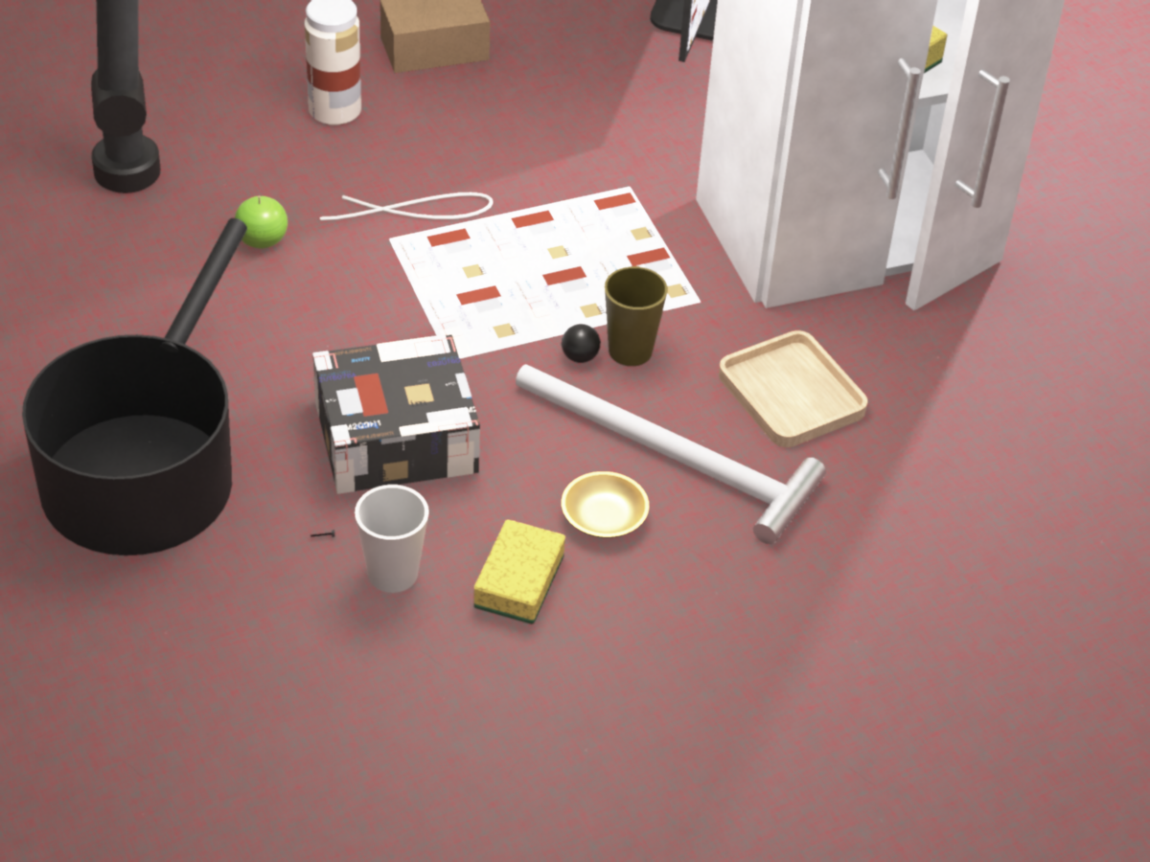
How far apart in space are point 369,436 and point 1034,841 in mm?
755

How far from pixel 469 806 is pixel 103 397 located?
61.3 cm

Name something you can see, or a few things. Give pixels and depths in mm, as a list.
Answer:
- cup [392, 535]: 2262 mm
- sponge [518, 572]: 2233 mm

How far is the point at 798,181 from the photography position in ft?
7.981

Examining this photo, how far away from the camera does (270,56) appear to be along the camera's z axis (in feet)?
9.320

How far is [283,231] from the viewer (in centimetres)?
257.2

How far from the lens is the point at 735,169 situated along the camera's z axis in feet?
8.329

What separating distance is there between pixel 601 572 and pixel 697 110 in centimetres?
75.8

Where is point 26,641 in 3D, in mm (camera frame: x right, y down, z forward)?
(-524, 201, 2186)

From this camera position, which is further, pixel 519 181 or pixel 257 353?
pixel 519 181

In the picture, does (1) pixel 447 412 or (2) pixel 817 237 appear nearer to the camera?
(1) pixel 447 412

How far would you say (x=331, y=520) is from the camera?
7.582ft

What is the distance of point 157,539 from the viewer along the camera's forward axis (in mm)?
2258

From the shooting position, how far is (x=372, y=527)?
7.357 feet

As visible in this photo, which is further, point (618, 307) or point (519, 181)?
point (519, 181)

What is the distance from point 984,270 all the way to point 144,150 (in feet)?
3.208

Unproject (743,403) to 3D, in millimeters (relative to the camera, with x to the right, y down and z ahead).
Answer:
(180, -29, 2448)

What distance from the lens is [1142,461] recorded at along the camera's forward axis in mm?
2422
